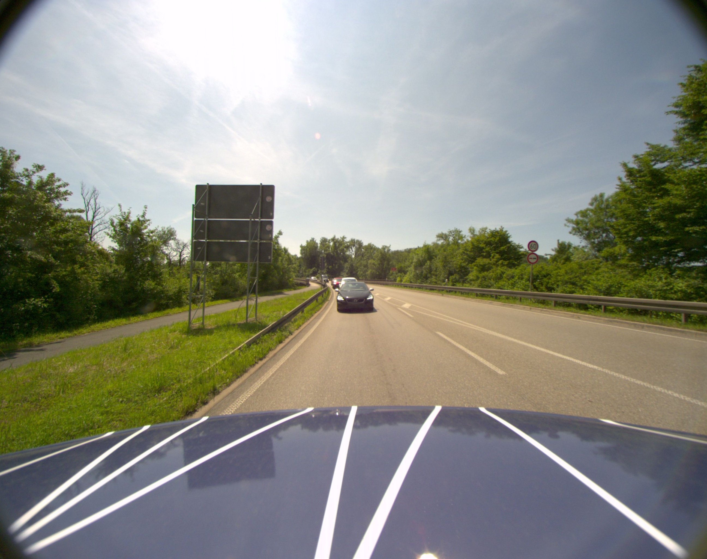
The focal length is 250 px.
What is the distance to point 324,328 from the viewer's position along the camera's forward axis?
8439 mm

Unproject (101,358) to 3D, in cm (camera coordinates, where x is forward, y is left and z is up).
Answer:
(561, 572, -171)

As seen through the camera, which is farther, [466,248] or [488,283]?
[466,248]

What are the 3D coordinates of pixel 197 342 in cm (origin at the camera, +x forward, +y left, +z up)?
(663, 420, -162)

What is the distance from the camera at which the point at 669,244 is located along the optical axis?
889 centimetres

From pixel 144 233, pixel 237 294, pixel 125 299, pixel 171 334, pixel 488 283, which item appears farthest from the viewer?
pixel 237 294

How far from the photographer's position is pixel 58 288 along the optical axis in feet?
31.9

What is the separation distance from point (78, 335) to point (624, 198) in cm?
2277

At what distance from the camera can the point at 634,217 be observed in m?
9.72

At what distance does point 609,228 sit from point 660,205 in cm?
237

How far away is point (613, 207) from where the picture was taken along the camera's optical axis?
10154 millimetres

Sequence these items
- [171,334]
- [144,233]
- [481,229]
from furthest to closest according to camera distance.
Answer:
[481,229] > [144,233] > [171,334]

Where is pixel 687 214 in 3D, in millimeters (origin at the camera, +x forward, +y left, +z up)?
(7626, -10226, 2081)

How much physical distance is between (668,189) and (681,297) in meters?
3.62

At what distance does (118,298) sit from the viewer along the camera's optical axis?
11.8 m

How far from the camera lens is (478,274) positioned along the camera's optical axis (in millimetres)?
21748

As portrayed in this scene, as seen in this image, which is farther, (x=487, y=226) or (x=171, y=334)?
(x=487, y=226)

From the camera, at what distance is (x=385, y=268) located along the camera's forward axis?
6499 centimetres

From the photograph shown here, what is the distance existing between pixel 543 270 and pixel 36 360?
22453 millimetres

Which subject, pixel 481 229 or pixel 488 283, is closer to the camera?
pixel 488 283

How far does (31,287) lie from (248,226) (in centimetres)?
887

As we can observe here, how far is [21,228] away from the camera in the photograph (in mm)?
8705

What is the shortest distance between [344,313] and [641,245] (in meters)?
12.3
